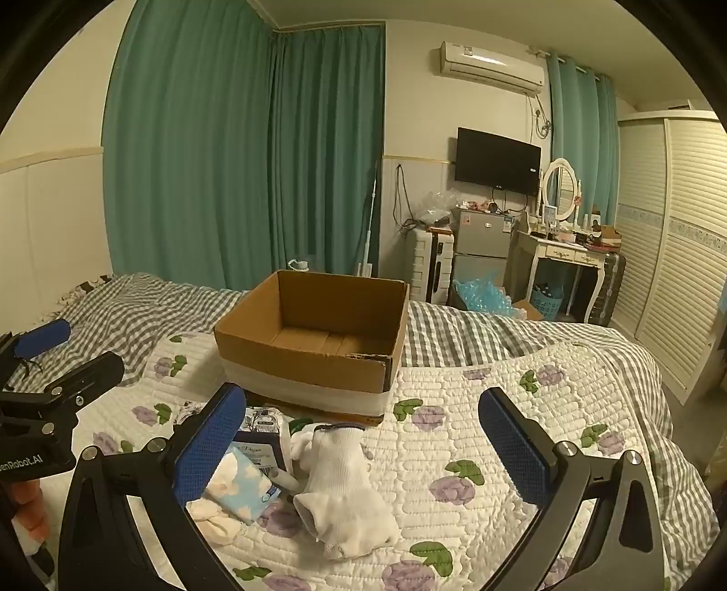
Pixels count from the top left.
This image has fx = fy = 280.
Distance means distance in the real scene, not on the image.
Q1. How far is it from point [527, 126] over to point [337, 195]?
A1. In the real scene, point [527, 126] and point [337, 195] are separated by 168.7 cm, point to point.

Q2. Find the distance between point [337, 195] and the camera.
A2. The range from the camera to point [337, 195] is 206.3 cm.

Q3. Next, the distance between the flowered white quilt at [471, 409] and the tissue pack at [266, 438].
A3. In the real scene, the flowered white quilt at [471, 409] and the tissue pack at [266, 438] are separated by 26.1 cm, point to point.

Q4. depth from camera for the white sock at [343, 486]
A4. The range from the camera to the white sock at [343, 486] is 19.1 cm.

Q5. For this image, determine the depth of the flowered white quilt at [471, 409].
A5. In camera coordinates, the flowered white quilt at [471, 409] has a depth of 33.8 cm.

Q6. So how far away from us is the blue packet at [245, 491] in this picture?
A6. Measured from the camera, the blue packet at [245, 491] is 19.1 cm away.

